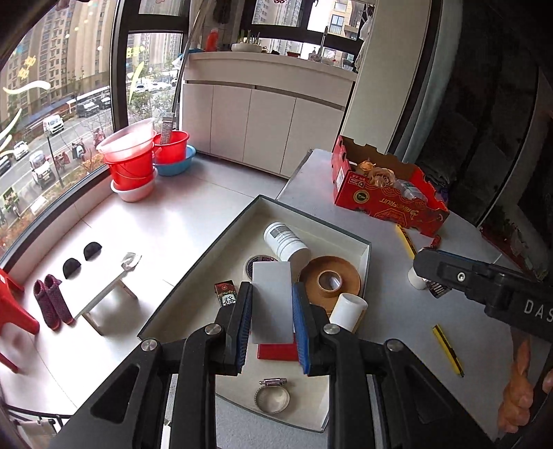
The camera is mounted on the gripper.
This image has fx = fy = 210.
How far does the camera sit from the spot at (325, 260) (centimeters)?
About 28.7 cm.
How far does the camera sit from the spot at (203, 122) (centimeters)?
About 133.6 cm.
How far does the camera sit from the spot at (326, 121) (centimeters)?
About 105.2 cm.
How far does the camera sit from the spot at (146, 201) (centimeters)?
About 112.7 cm.
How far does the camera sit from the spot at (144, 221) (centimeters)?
About 102.1 cm.
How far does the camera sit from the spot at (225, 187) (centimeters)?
About 133.2 cm.
